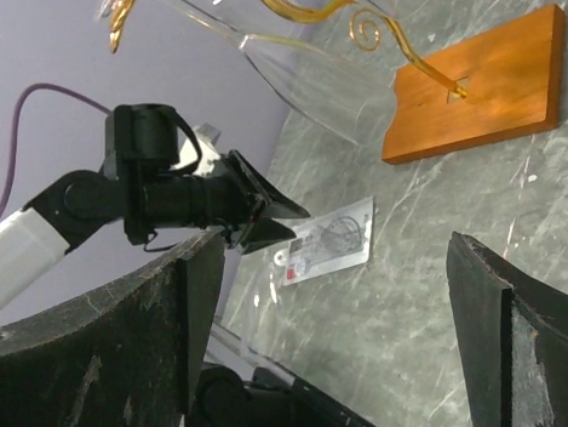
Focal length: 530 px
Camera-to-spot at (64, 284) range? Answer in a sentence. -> The camera sees the spot at (64, 284) at a depth of 78.0 centimeters.
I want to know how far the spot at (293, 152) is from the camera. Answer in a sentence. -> The spot at (293, 152) appears at a camera distance of 82.6 centimeters.
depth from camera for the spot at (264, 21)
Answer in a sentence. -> Looking through the camera, the spot at (264, 21) is about 38.1 centimeters away.
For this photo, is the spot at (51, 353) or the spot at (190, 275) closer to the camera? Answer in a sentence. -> From the camera's viewpoint, the closer of the spot at (51, 353) and the spot at (190, 275) is the spot at (51, 353).
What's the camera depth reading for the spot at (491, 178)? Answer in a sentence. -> In camera coordinates, the spot at (491, 178) has a depth of 46.9 centimeters.
